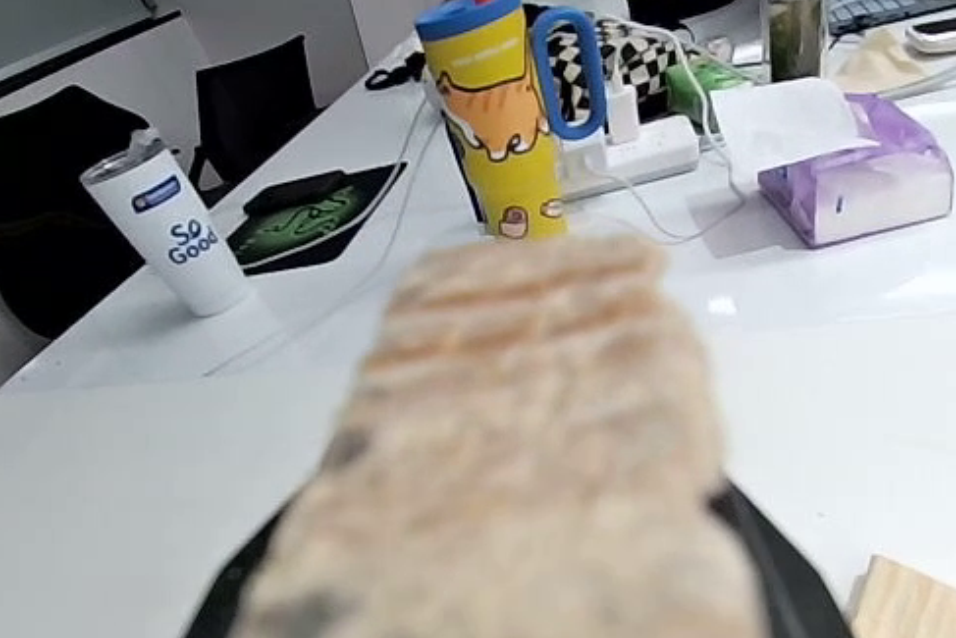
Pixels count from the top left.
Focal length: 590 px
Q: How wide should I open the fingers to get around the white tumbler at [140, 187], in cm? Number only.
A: 7.7
